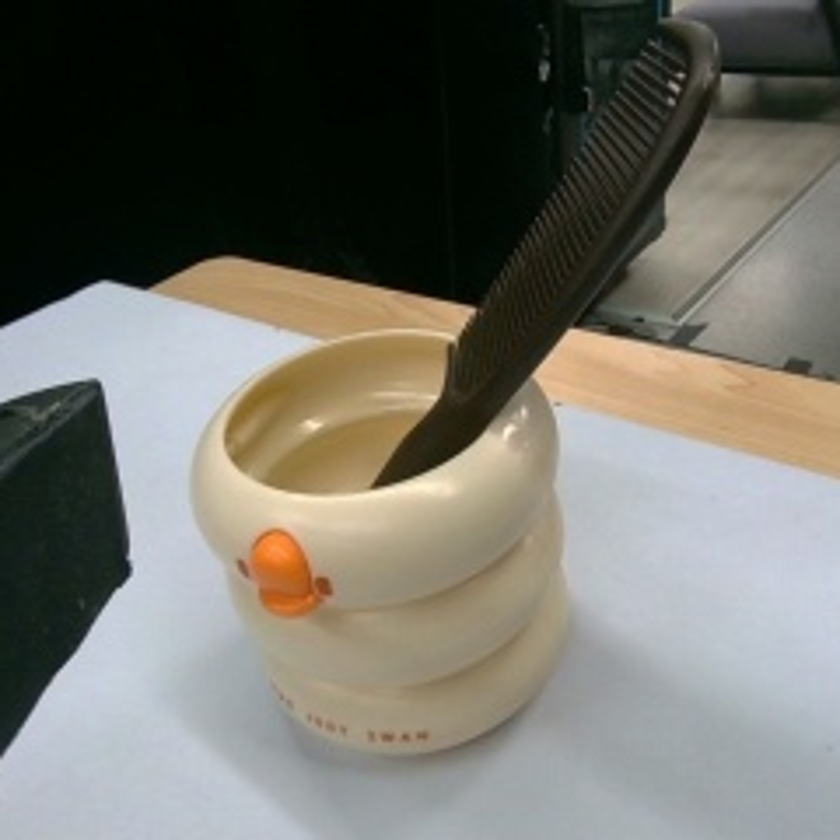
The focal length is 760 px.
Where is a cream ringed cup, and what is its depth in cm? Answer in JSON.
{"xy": [390, 533], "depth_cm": 17.7}
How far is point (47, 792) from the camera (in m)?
0.234
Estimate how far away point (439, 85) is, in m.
1.254
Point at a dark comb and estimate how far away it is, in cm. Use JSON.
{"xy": [568, 229], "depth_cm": 18.1}
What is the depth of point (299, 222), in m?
1.505
